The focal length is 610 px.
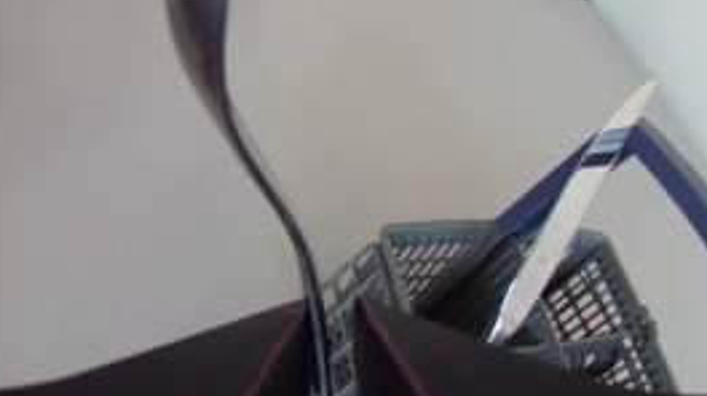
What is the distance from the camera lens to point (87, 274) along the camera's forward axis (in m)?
0.308

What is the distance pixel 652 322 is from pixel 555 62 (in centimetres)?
50.1

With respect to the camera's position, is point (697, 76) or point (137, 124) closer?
point (137, 124)

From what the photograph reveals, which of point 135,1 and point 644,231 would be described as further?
point 644,231

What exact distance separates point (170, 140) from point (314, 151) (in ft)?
0.353

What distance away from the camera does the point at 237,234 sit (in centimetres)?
36.9

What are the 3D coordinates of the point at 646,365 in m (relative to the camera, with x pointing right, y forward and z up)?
(0.153, 0.285, -0.090)

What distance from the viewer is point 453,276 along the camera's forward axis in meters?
0.309

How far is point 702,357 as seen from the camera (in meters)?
0.490

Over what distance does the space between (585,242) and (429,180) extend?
176mm

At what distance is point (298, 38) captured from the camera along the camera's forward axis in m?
0.520

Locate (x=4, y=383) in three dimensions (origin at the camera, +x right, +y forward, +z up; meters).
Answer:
(-0.167, 0.251, -0.093)

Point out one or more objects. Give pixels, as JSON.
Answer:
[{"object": "knife", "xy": [566, 196]}]

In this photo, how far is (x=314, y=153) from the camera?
440 mm

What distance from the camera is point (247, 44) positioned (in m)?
0.488

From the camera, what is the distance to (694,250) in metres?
0.599

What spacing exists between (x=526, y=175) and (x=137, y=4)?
371 millimetres

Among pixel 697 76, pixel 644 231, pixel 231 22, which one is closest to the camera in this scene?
pixel 231 22
